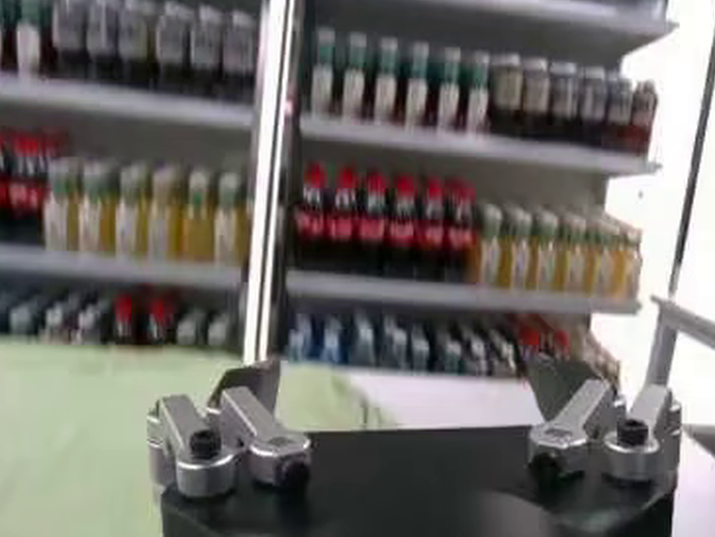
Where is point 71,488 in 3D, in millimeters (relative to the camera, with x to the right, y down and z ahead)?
(-141, 109, 335)

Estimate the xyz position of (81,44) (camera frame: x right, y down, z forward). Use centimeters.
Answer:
(-41.7, -34.1, 103.2)

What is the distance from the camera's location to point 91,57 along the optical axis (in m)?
1.039

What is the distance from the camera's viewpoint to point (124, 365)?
0.453 meters

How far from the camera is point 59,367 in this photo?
0.440 m

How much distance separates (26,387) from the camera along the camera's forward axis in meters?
0.416

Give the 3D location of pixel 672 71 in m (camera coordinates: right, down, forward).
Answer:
(0.852, -0.532, 1.678)

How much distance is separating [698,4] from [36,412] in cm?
190.4

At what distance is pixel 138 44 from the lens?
102.5 cm

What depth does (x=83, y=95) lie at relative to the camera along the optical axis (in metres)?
1.020

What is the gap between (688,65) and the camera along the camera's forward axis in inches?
65.92

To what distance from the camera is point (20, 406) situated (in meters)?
0.396

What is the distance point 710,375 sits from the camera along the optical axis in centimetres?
206.8
